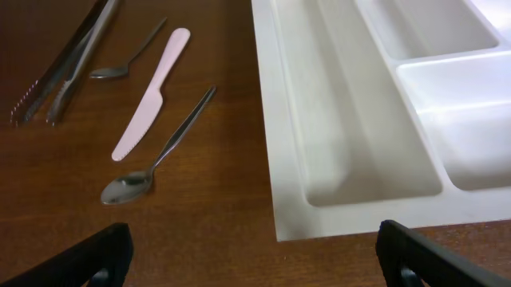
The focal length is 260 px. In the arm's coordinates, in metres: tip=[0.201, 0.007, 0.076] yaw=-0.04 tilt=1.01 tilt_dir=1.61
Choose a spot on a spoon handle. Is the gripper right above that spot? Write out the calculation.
Spoon handle: pixel (180, 132)
Where the gripper would land: (270, 264)
Offset right in the image ≈ -0.080 m
Offset up in the image ≈ 0.110 m
Image right, in the arm's axes = (cos(yaw), sin(yaw)) = (cos(-0.04), sin(-0.04)) = (0.999, -0.040)
Image up, in the arm's axes = (-sin(yaw), cos(yaw)) = (0.040, 0.999)
Move = offset right × image right + offset up × image up = -0.080 × (0.999, -0.040) + 0.110 × (0.040, 0.999) = (-0.076, 0.113) m
Goal = tip + move = (0.201, 0.007) + (-0.076, 0.113) = (0.125, 0.120) m
Distance to move = √((-0.076)² + 0.113²) = 0.136 m
Lined up (within 0.02 m)? 0.136 ≥ 0.02, so no
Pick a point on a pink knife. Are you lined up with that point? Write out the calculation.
Pink knife: pixel (152, 102)
Where the gripper would land: (270, 264)
Offset right in the image ≈ -0.115 m
Offset up in the image ≈ 0.147 m
Image right, in the arm's axes = (cos(yaw), sin(yaw)) = (cos(-0.04), sin(-0.04)) = (0.999, -0.040)
Image up, in the arm's axes = (-sin(yaw), cos(yaw)) = (0.040, 0.999)
Move = offset right × image right + offset up × image up = -0.115 × (0.999, -0.040) + 0.147 × (0.040, 0.999) = (-0.109, 0.151) m
Goal = tip + move = (0.201, 0.007) + (-0.109, 0.151) = (0.092, 0.158) m
Distance to move = √((-0.109)² + 0.151²) = 0.186 m
Lined up (within 0.02 m)? 0.186 ≥ 0.02, so no
